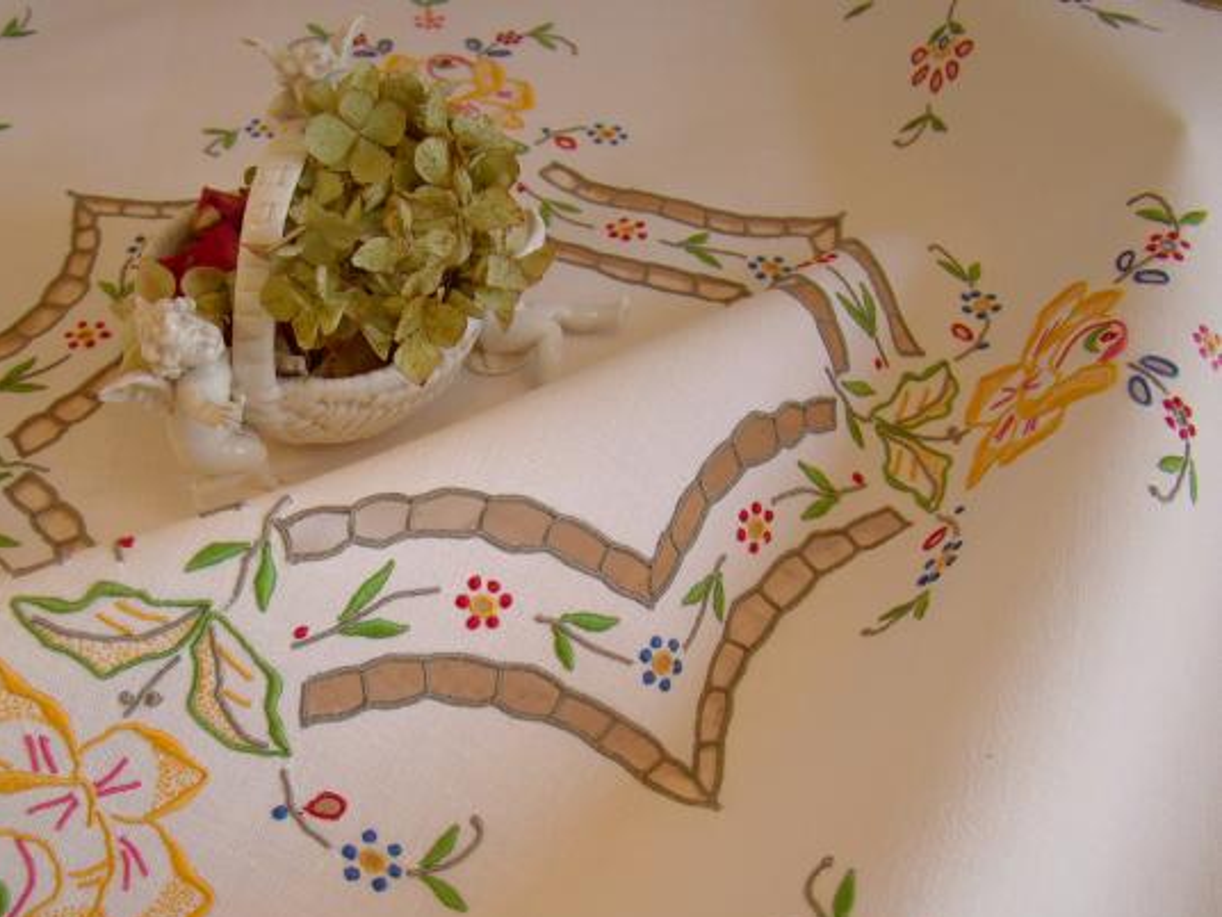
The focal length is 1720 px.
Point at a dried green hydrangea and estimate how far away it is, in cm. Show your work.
Location: (397, 224)
Edges: (386, 361), (409, 74)
Apparent size = sqrt((409 - 386)^2 + (361 - 74)^2) = 288 px
True size ≈ 9.3 cm
Distance from the camera = focal length * true size / apparent size = 1720 * 9.3 / 288 = 55.5 cm
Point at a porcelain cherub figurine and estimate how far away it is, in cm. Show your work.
Location: (194, 400)
Edges: (142, 297), (240, 498)
Apparent size = sqrt((240 - 142)^2 + (498 - 297)^2) = 224 px
True size ≈ 7.3 cm
Distance from the camera = focal length * true size / apparent size = 1720 * 7.3 / 224 = 56.1 cm
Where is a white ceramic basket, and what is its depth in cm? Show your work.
Location: (258, 331)
Edges: (245, 208), (363, 439)
Apparent size = sqrt((363 - 245)^2 + (439 - 208)^2) = 259 px
True size ≈ 8.7 cm
Distance from the camera = focal length * true size / apparent size = 1720 * 8.7 / 259 = 57.8 cm
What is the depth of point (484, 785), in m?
0.545
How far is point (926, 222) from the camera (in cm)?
69.2
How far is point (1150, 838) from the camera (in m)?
0.536
